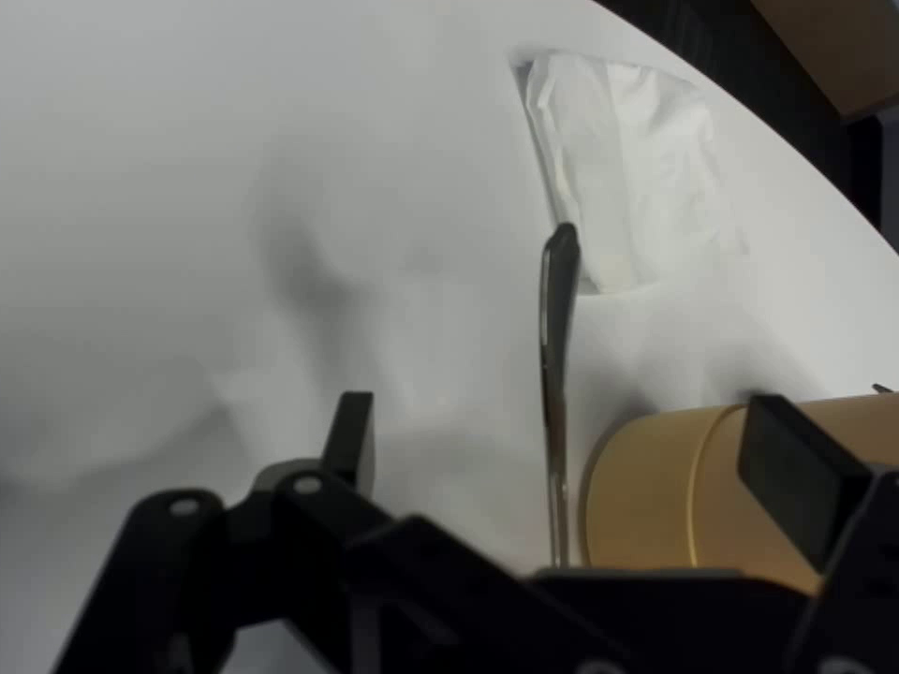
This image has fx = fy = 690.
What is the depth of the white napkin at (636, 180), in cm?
31.3
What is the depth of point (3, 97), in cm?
16.8
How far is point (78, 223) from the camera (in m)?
0.17
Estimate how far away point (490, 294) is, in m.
0.26
